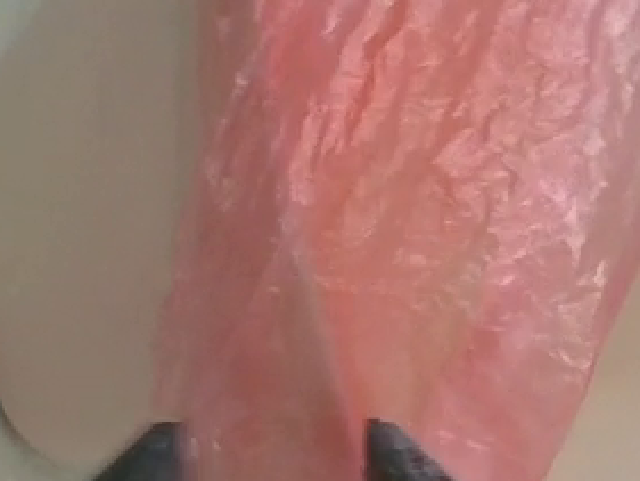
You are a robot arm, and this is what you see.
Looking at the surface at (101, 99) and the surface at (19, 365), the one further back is the surface at (19, 365).
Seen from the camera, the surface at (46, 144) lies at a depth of 27.9 cm.
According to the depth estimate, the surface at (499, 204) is 16.9 cm from the camera.
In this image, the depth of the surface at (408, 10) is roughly 16.2 cm.
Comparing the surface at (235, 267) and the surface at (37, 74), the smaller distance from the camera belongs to the surface at (235, 267).
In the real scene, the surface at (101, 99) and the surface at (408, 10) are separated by 10.9 cm, point to point.
